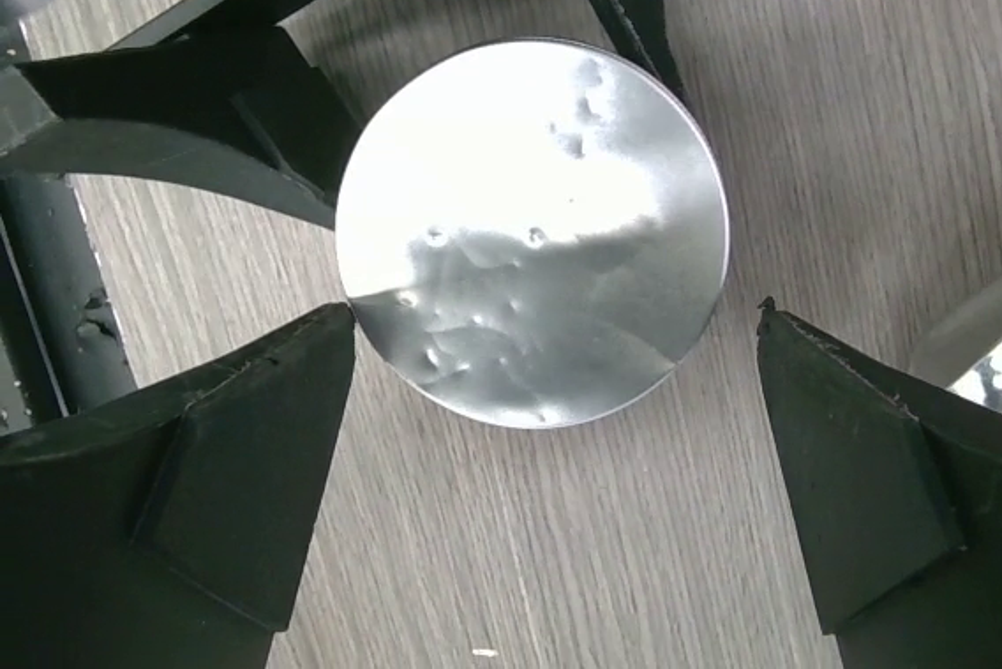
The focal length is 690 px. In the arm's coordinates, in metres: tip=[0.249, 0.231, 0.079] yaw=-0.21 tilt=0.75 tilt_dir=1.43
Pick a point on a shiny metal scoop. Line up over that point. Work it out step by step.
Shiny metal scoop: at (535, 219)
Going straight down, the gripper lands at: (554, 328)
Gap right in the picture ≈ -0.003 m
Gap up in the picture ≈ 0.024 m
Picture right, in the arm's axes = (cos(yaw), sin(yaw)) = (cos(-0.21), sin(-0.21)) = (0.978, -0.208)
Picture up, in the arm's axes = (-sin(yaw), cos(yaw)) = (0.208, 0.978)
Move = gap right × picture right + gap up × picture up = -0.003 × (0.978, -0.208) + 0.024 × (0.208, 0.978) = (0.002, 0.024) m
New position = tip + move = (0.249, 0.231) + (0.002, 0.024) = (0.251, 0.255) m
Length of the move = √(0.002² + 0.024²) = 0.024 m
Already lined up (within 0.02 m)? 0.024 ≥ 0.02, so no
